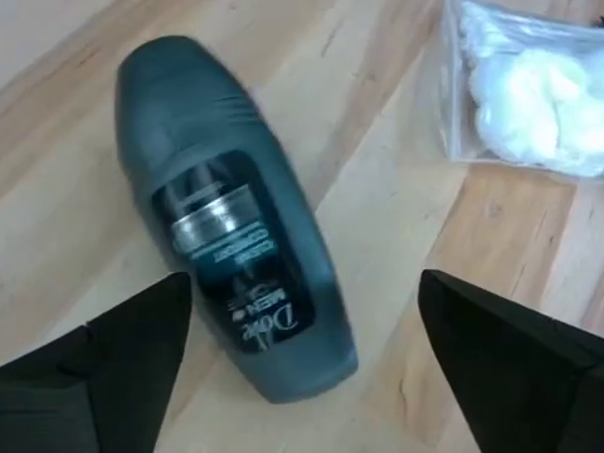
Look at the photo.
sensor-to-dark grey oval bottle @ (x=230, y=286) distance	10 cm.
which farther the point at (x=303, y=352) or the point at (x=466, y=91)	The point at (x=466, y=91).
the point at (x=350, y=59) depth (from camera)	18 cm.
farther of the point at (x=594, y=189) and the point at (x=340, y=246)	The point at (x=594, y=189).
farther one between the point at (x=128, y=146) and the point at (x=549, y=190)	The point at (x=549, y=190).
